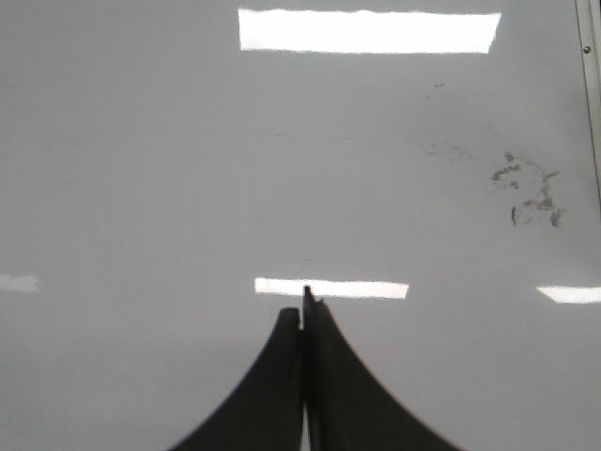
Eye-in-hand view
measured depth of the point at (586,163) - 361 millimetres
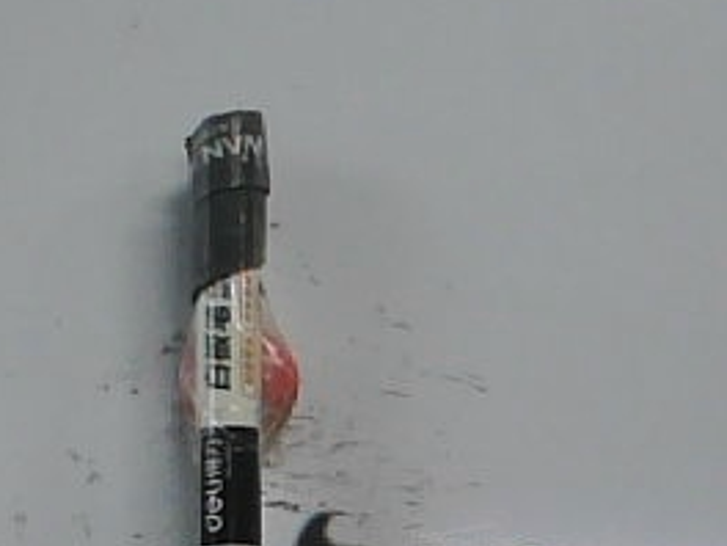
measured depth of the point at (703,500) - 340 millimetres
